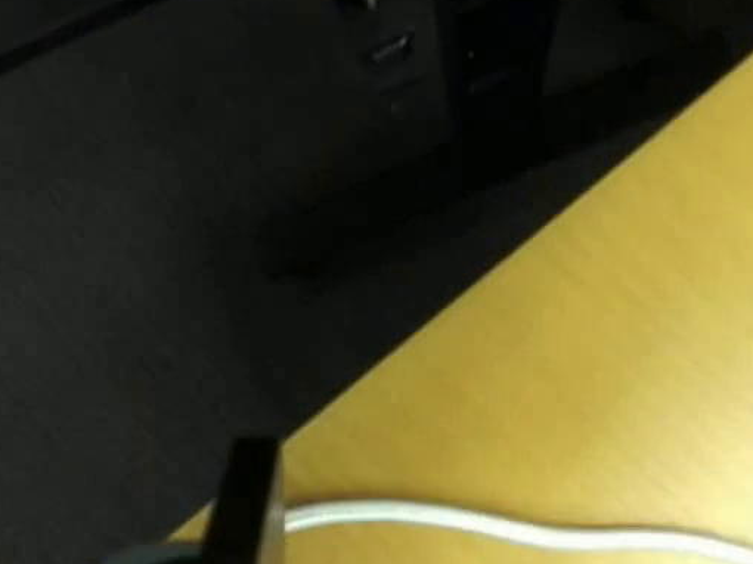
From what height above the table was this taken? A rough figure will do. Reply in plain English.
It's 331 millimetres up.
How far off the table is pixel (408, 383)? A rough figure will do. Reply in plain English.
It's 0 millimetres up.
